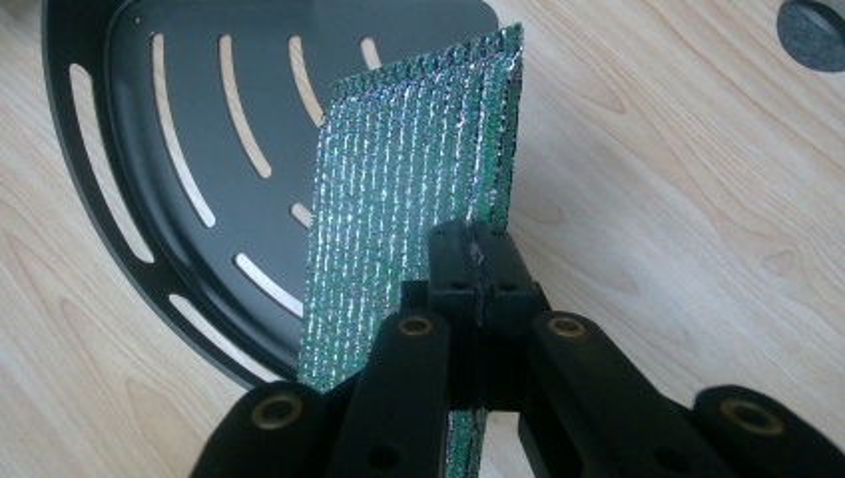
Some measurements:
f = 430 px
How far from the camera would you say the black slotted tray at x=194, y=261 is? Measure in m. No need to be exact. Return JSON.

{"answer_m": 0.23}

